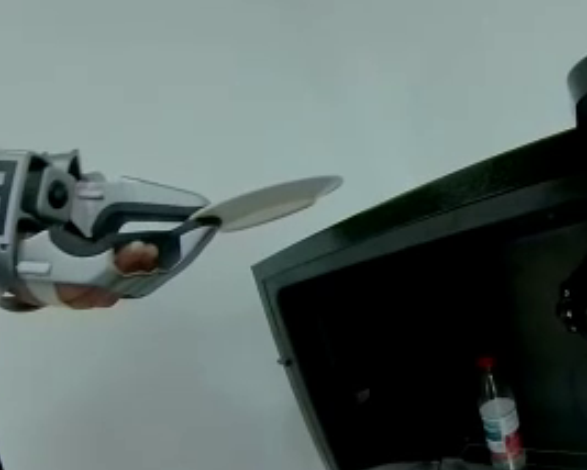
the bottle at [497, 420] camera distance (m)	0.39
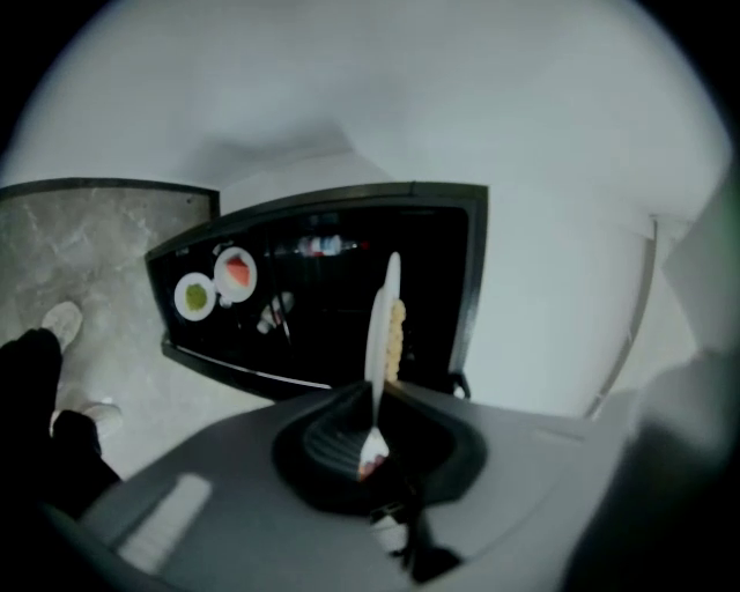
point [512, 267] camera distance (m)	0.58
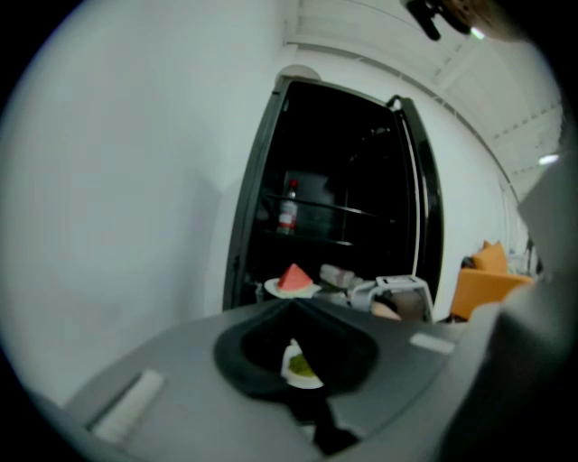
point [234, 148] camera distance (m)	0.63
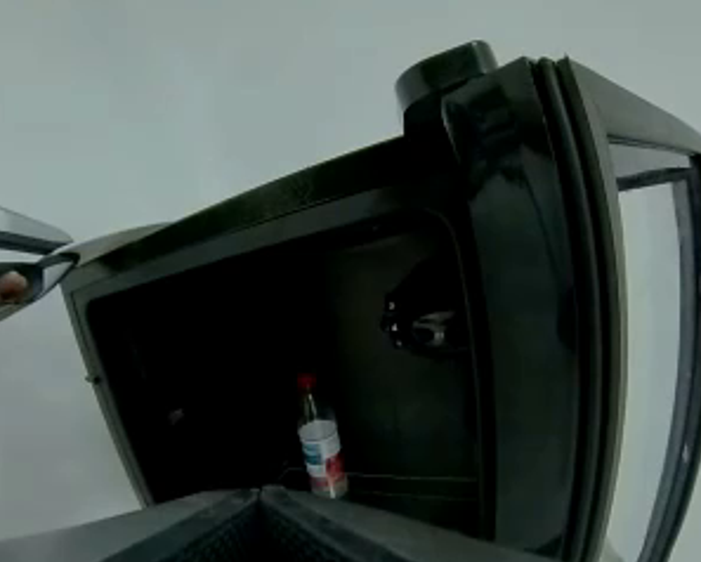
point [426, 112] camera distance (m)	0.13
